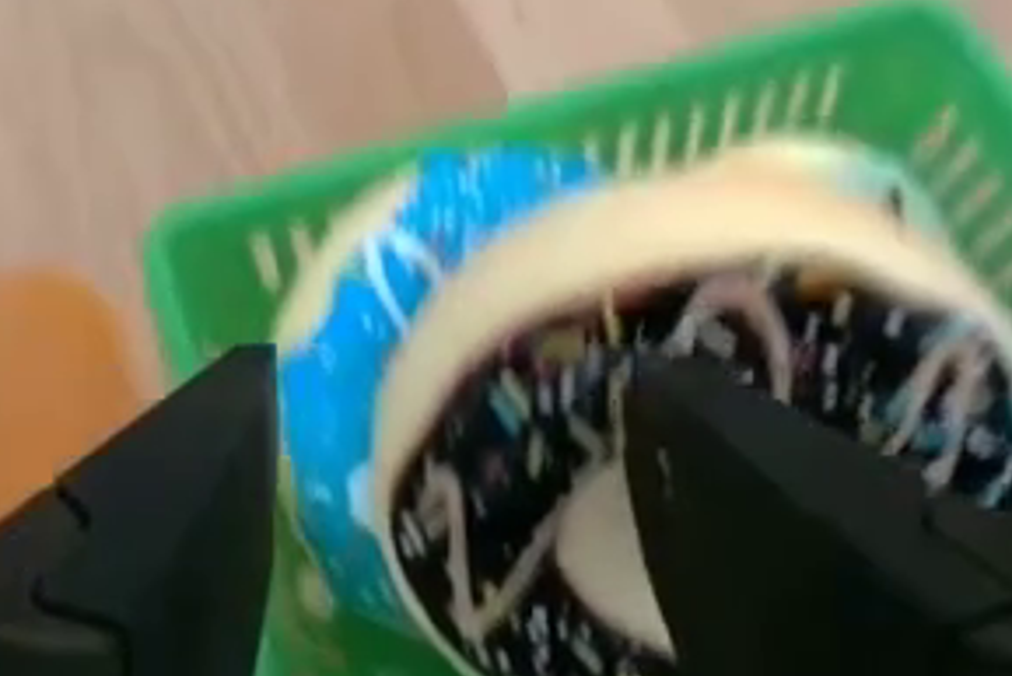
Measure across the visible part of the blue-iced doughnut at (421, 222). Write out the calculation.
Real size ≈ 6.7 cm
Edges: (309, 547), (478, 151)
Size in pixels = √((478 − 309)² + (547 − 151)²) = 431 px
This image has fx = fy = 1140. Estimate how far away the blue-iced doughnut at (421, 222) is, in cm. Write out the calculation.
Depth = focal length × real size / size in pixels = 1140 × 6.7 / 431 = 17.7 cm
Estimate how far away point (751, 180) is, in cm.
13.8
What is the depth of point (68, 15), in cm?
29.4
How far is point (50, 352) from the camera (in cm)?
18.4
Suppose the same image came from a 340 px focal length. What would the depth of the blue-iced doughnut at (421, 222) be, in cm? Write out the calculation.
Depth = focal length × real size / size in pixels = 340 × 6.7 / 431 = 5.3 cm
